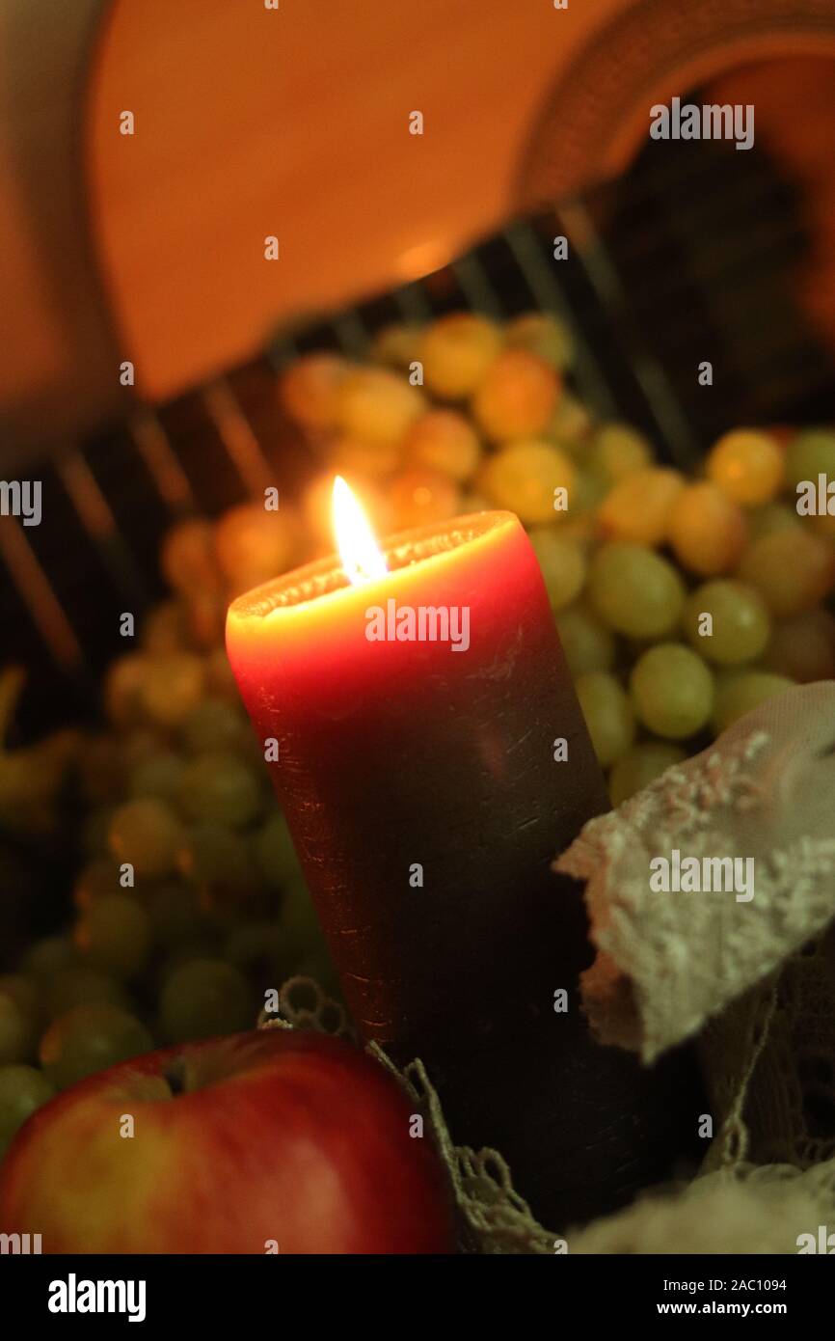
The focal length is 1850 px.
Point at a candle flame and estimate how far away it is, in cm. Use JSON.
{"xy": [356, 538], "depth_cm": 35.4}
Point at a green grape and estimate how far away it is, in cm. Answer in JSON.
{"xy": [90, 1042], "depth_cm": 39.9}
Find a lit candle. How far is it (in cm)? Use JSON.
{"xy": [452, 835], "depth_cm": 34.2}
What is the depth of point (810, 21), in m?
0.50
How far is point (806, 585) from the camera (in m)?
0.47
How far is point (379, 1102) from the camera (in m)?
0.34
